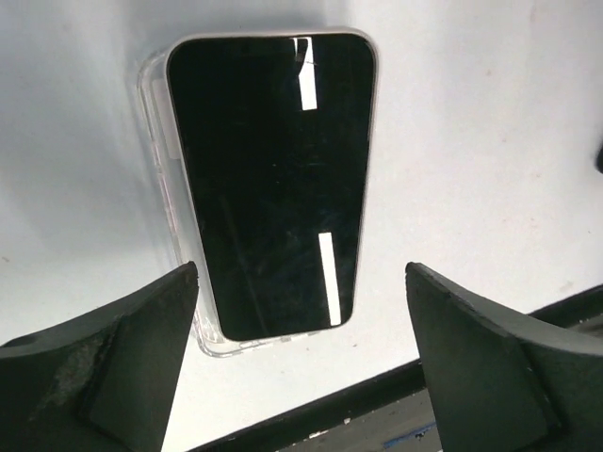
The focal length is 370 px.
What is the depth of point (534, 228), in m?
0.24
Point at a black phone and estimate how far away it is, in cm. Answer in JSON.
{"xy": [273, 108], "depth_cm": 12.8}
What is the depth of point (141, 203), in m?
0.15
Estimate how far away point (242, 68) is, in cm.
11.8
